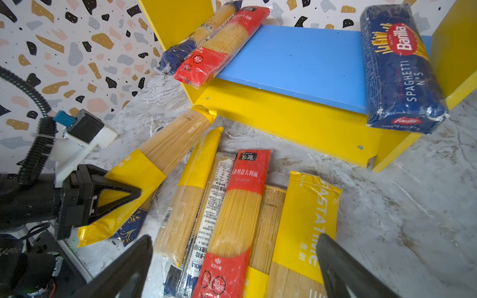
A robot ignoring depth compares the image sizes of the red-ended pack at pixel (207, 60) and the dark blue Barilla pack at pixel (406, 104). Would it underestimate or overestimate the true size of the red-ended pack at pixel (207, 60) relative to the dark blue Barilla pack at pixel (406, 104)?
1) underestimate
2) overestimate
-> 1) underestimate
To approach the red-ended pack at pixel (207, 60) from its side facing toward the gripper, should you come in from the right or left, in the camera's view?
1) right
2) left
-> 1) right
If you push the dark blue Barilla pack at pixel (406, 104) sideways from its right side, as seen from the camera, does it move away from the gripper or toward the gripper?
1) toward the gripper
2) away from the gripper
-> 1) toward the gripper
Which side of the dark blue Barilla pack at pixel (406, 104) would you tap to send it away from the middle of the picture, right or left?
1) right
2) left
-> 2) left
